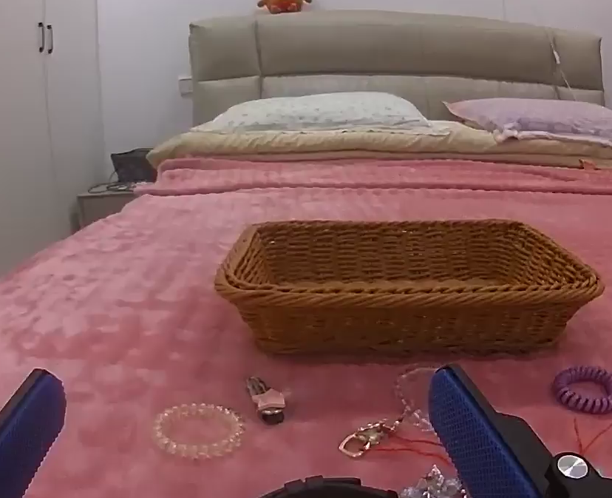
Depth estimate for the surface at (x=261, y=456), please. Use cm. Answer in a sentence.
The surface at (x=261, y=456) sits 22.2 cm from the camera.

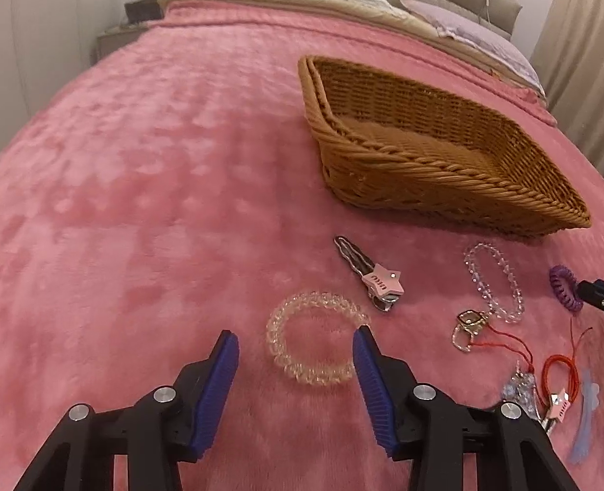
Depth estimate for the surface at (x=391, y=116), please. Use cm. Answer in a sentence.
The surface at (x=391, y=116) sits 28.9 cm from the camera.

